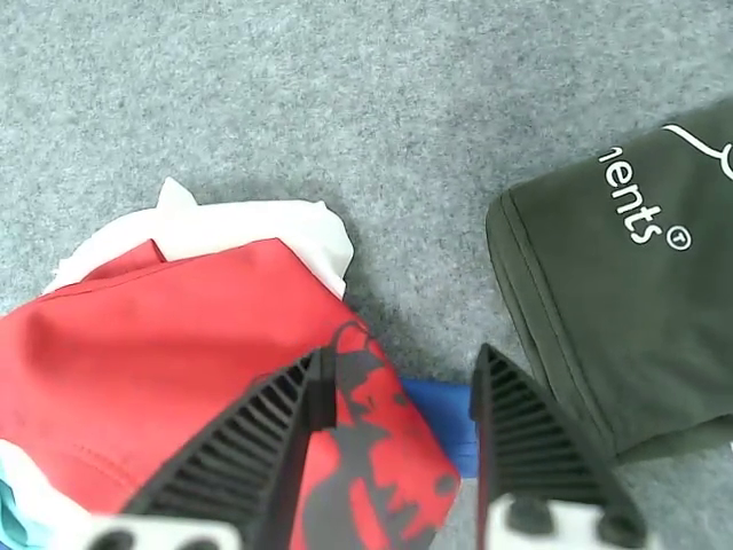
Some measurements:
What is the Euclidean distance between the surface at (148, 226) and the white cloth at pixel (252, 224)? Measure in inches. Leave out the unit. 2.0
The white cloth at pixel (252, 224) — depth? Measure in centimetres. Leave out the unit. 26.2
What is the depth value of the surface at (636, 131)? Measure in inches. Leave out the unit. 11.3
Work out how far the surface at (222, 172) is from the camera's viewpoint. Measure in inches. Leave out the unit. 12.9
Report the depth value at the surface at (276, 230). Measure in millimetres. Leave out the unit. 261
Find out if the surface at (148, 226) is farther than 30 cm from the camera no
